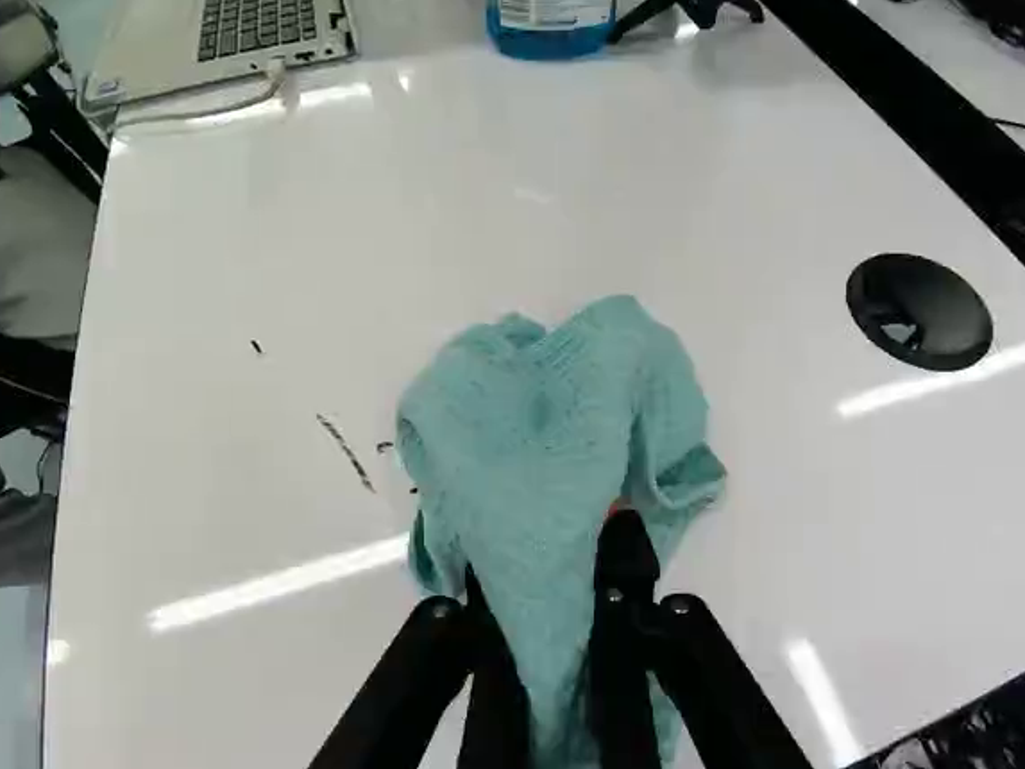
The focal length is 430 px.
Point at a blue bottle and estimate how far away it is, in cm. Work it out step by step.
Position in the image: (539, 20)
Edge pixels: (487, 19), (612, 19)
Span in pixels = 612 - 487 = 125 px
Real span: about 10.4 cm
Distance from the camera = focal length * real span / span in pixels = 430 * 10.4 / 125 = 35.8 cm
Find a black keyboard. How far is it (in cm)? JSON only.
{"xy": [249, 15], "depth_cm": 36.8}
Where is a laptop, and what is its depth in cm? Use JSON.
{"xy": [181, 34], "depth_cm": 35.8}
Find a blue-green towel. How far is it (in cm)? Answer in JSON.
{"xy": [532, 426], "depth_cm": 15.2}
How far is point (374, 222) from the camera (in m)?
0.289
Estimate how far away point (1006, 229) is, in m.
0.314
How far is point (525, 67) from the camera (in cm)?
36.2
